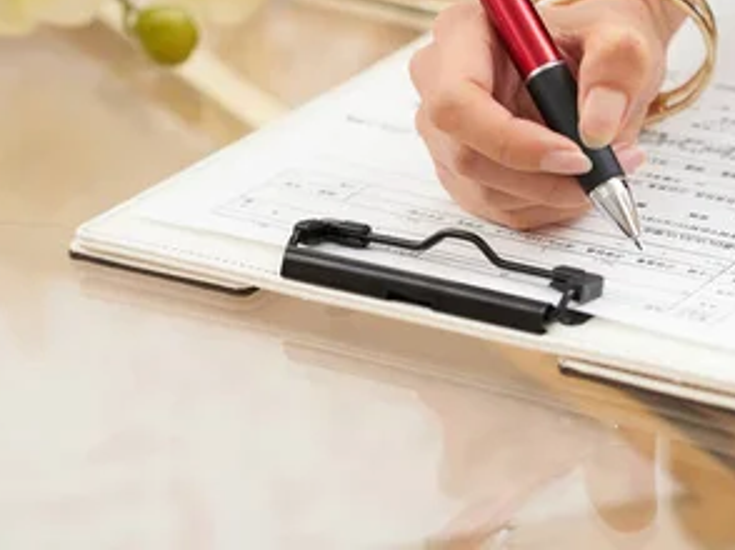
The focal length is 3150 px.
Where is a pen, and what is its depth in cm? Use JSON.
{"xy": [511, 6], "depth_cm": 94.7}
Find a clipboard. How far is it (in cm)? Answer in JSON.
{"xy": [573, 286], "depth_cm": 88.1}
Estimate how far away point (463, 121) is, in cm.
92.3
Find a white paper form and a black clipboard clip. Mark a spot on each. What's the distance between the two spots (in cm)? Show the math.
White paper form: at (676, 191), depth ≈ 95.8 cm
Black clipboard clip: at (431, 286), depth ≈ 89.3 cm
Offset in the image plane ≈ 7.5 cm
Depth offset = 95.8 - 89.3 = 6.5 cm
Distance = √(offset in the image plane² + depth offset²) = √(7.5² + 6.5²) = 9.9 cm
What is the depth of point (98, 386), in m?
0.890
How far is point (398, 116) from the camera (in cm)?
102.4
